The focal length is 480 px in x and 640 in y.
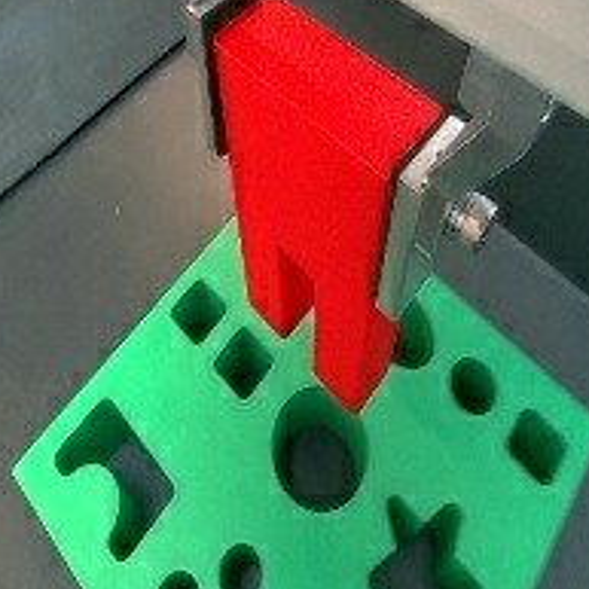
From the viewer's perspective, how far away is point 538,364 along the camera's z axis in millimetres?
329

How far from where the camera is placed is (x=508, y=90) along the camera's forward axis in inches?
3.41

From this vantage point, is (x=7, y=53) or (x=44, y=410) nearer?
(x=44, y=410)

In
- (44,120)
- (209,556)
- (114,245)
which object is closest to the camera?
(209,556)

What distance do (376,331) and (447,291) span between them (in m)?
0.155

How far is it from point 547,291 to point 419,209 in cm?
29.4

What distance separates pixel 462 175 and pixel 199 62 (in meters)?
0.078

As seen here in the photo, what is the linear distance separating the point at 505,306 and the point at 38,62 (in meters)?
0.400

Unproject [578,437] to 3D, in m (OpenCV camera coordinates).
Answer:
(0.153, 0.058, 0.258)

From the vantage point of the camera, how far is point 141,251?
0.364 metres

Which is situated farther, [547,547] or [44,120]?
[44,120]

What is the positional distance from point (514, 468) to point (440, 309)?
0.254ft

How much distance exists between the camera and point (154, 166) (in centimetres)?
39.8

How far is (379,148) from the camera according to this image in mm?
110

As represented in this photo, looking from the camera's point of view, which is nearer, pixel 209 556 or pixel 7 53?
pixel 209 556

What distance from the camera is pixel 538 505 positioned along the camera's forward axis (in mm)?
244

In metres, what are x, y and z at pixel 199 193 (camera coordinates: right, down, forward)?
(-0.077, -0.061, 0.387)

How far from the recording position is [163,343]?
0.280 metres

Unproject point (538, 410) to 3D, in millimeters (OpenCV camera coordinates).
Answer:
(135, 48, 264)

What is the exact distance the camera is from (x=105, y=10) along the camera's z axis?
419 millimetres

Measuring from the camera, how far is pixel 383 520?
24.1 cm

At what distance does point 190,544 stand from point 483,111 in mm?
207

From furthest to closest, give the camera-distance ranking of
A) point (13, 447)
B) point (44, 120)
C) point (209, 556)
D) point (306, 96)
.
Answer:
1. point (44, 120)
2. point (13, 447)
3. point (209, 556)
4. point (306, 96)
